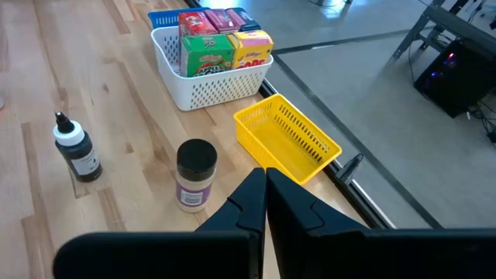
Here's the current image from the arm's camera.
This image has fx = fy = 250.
[request] The yellow bin at (290, 146) vs the black-capped bottle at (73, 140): which is smaller in real life?
[reply] black-capped bottle
[request] Do you think the jar is too wide for the gripper fingers if they open to 110 millimetres?
[reply] nope
[request] which way does the jar need to move to get to the black-capped bottle? left or right?
[reply] left
[request] Versus the yellow bin at (290, 146), is the black-capped bottle further right or further left in the image?
[reply] left
[request] Seen from the camera, does the black-capped bottle have to move closer or farther to get over to the yellow bin at (290, 146)?
[reply] farther
